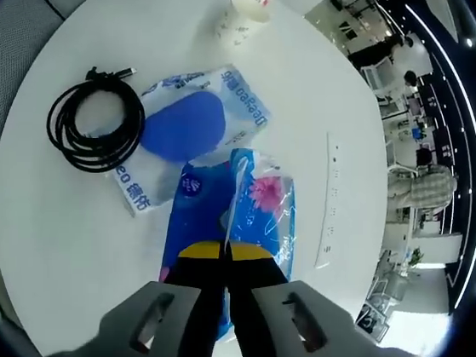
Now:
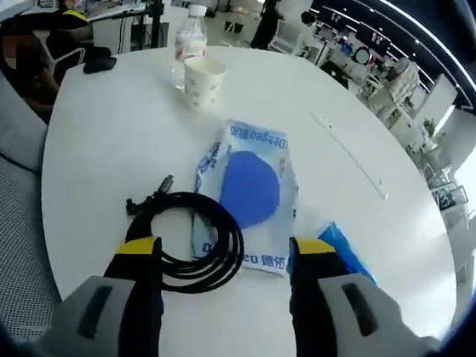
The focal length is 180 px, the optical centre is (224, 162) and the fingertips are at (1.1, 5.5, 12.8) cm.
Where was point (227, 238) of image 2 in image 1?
[122, 141]
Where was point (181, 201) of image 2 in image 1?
[123, 93]
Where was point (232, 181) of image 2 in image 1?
[178, 110]
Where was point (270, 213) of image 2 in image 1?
[179, 160]
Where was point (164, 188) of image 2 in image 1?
[121, 75]
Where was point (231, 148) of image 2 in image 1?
[207, 86]
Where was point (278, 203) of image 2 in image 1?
[196, 159]
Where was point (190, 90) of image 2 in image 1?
[221, 20]
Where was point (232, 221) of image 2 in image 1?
[137, 131]
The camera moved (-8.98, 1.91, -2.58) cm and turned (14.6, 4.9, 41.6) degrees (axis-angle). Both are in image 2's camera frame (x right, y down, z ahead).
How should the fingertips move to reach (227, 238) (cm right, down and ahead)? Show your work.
Same point in image 1: (122, 141)
Lens distortion: too large to triangulate
Estimated depth ≈ 15.6 cm
Right of the camera ≈ 0.3 cm
Down from the camera ≈ 7.0 cm
Offset = (right, down, depth) - fingertips = (0.3, 7.0, 15.6) - (1.1, 5.5, 12.8) = (-0.8, 1.5, 2.8) cm
Between the fingers? no
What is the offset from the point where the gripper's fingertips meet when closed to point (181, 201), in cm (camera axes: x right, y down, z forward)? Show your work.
Same point in image 1: (123, 93)
Lens distortion: too large to triangulate
Estimated depth ≈ 18.2 cm
Right of the camera ≈ -4.5 cm
Down from the camera ≈ 4.2 cm
Offset = (right, down, depth) - fingertips = (-4.5, 4.2, 18.2) - (1.1, 5.5, 12.8) = (-5.6, -1.3, 5.4) cm
Between the fingers? no
